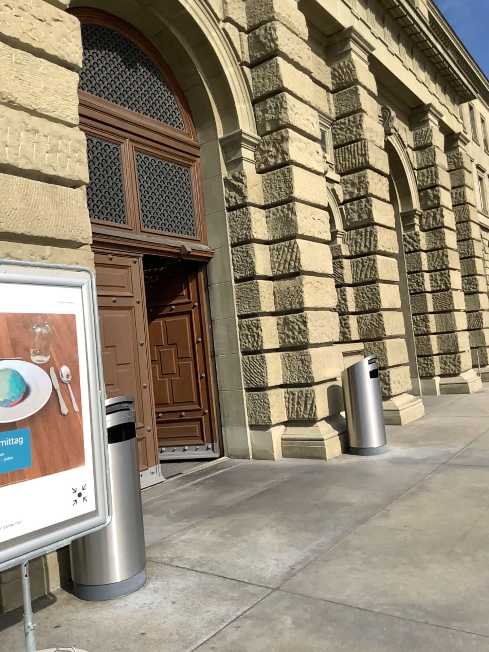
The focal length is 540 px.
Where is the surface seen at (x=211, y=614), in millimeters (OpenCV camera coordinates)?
(-182, 1677, 3074)

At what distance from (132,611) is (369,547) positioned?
1684 millimetres

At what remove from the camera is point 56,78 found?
441 cm

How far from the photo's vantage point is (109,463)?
2963 mm

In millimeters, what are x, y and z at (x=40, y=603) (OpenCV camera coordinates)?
(-1253, 1761, 3344)

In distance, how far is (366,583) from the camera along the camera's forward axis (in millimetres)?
3352

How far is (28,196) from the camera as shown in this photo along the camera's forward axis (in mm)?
4055

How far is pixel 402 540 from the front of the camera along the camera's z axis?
152 inches

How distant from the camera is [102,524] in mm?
2926

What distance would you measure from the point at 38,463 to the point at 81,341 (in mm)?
651

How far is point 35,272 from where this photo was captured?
9.04 feet

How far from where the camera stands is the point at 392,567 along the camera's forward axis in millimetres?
3500

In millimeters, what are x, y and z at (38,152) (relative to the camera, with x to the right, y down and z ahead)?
(-1579, -1278, 4160)

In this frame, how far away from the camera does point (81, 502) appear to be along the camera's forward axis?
280 centimetres
